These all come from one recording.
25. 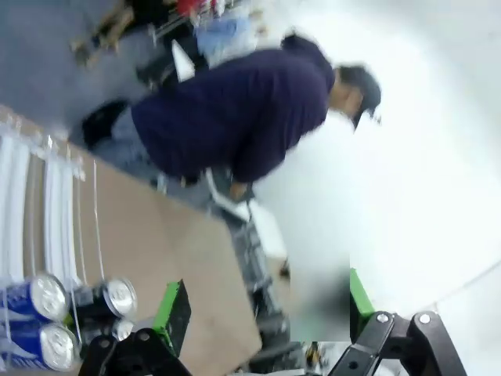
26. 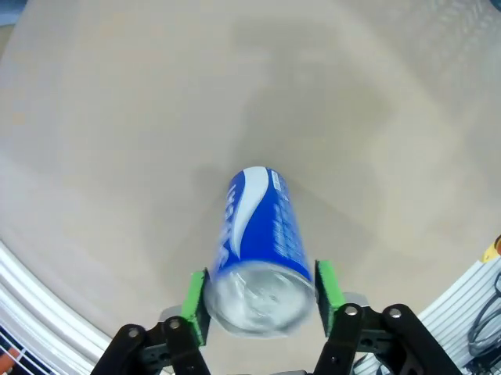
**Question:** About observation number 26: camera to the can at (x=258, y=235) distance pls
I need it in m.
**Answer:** roughly 0.13 meters

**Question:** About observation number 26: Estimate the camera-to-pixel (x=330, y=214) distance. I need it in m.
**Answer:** roughly 0.25 meters

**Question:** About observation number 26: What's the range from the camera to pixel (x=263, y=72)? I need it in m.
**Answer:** roughly 0.21 meters

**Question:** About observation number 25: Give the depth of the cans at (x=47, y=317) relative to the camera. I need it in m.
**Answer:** roughly 0.22 meters

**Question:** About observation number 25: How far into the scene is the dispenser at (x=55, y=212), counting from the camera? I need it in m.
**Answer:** roughly 0.42 meters

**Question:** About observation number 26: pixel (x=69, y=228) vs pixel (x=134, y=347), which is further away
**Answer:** pixel (x=69, y=228)

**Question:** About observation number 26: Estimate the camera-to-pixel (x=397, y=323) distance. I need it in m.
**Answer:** roughly 0.09 meters

